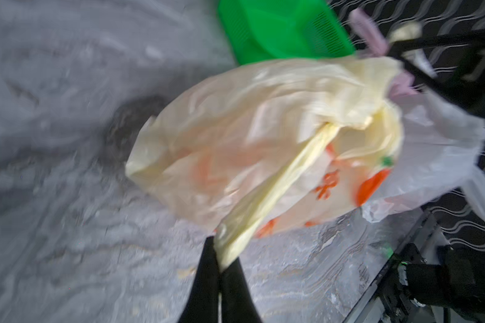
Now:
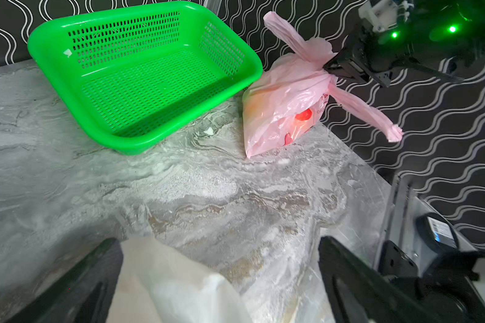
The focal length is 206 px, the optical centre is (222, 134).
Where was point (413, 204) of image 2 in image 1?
[439, 237]
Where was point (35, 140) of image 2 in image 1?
[193, 30]
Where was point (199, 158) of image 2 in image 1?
hidden
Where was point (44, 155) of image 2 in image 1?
[197, 42]
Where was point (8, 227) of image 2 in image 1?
[173, 70]
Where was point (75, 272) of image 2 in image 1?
on the gripper
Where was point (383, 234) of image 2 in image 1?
[410, 238]
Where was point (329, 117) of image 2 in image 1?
hidden
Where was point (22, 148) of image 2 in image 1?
[185, 30]
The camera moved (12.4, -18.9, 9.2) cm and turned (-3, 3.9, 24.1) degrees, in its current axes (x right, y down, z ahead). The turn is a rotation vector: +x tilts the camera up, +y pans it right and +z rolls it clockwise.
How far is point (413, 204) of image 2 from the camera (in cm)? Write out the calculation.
In image 1: (439, 237)
Lens distortion: small, but non-square pixels can throw off triangulation
Depth by eye ≈ 51.4 cm
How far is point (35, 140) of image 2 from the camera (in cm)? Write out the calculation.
In image 1: (193, 30)
Lens distortion: small, but non-square pixels can throw off triangulation
Depth by eye ≈ 32.7 cm
